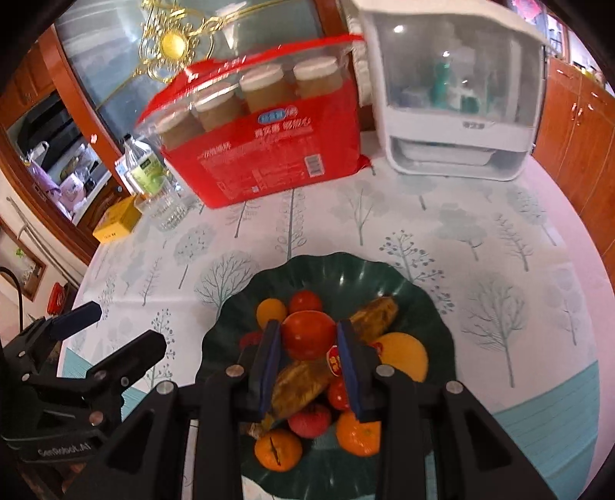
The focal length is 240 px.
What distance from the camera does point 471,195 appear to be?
269 mm

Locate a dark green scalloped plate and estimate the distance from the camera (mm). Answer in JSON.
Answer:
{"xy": [346, 265], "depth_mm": 233}

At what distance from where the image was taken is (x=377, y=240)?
0.879 ft

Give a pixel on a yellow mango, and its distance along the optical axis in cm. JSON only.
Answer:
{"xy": [404, 355], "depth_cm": 14.7}

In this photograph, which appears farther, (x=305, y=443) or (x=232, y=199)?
(x=232, y=199)

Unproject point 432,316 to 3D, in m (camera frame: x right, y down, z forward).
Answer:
(0.109, 0.045, 0.181)

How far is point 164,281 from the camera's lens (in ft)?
1.057

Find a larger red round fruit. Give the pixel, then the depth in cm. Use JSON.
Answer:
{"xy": [307, 332], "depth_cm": 11.3}

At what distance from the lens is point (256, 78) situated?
0.687 feet

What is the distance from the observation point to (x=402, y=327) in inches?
7.59

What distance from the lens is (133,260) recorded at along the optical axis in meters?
0.383

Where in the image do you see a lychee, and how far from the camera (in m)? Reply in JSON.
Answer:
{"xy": [309, 421], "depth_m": 0.149}

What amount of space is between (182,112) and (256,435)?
351mm

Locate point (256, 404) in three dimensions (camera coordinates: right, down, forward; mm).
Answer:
(-17, 45, 65)

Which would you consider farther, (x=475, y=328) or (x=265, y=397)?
(x=475, y=328)

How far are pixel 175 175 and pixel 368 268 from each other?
41.8cm

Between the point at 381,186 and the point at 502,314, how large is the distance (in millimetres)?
235

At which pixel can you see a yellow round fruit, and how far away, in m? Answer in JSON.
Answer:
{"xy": [271, 312], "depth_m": 0.216}

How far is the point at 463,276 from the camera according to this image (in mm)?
214

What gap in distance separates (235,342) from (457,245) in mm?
271

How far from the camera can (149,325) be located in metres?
0.282

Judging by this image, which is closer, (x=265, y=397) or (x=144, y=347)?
(x=265, y=397)
